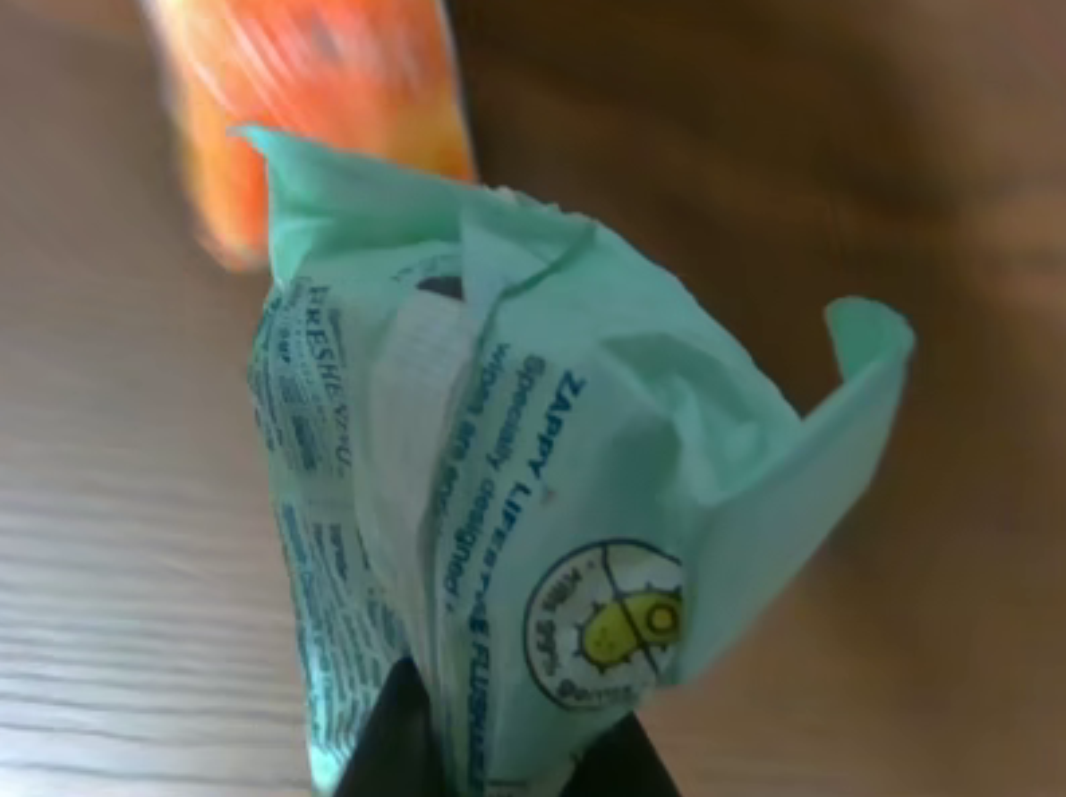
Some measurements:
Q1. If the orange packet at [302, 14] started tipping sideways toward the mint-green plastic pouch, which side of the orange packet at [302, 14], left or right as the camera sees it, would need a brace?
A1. right

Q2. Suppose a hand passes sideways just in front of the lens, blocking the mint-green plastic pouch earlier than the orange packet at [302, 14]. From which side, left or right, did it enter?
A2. right

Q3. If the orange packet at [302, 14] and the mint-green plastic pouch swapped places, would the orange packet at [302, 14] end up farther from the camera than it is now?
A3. no

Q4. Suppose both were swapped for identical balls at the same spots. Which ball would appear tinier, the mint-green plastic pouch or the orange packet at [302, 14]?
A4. the orange packet

